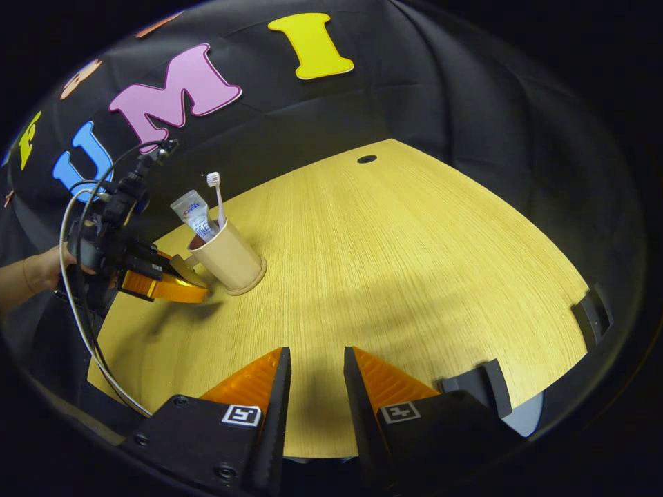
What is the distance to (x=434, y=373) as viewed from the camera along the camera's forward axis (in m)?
0.151

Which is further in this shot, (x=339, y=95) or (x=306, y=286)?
(x=339, y=95)

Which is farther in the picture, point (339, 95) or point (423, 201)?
point (339, 95)

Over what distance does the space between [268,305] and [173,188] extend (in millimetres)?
613

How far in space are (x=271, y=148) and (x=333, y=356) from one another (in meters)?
0.631

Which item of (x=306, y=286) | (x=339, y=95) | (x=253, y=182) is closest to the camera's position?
(x=306, y=286)

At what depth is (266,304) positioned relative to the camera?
11.47 inches

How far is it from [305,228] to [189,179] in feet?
1.599

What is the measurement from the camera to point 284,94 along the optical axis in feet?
1.515

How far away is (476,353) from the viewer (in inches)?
5.80

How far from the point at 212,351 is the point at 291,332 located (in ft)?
0.433

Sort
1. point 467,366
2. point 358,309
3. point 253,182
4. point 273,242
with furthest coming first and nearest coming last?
1. point 253,182
2. point 273,242
3. point 358,309
4. point 467,366

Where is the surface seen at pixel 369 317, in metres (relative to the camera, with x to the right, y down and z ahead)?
(0.042, 0.083, 0.223)

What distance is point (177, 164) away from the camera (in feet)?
1.701

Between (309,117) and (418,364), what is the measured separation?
677mm

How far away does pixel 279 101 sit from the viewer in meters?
0.477

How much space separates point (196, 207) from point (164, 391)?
345mm

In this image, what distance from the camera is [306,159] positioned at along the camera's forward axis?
0.645m

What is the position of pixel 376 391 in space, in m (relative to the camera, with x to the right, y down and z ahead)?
(0.025, 0.079, 0.086)

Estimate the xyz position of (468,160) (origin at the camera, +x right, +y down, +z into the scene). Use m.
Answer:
(0.402, -0.285, 0.502)

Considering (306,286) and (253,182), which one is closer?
(306,286)

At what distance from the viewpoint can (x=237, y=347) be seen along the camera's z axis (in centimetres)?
24.6

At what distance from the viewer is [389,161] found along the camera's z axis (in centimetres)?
49.5
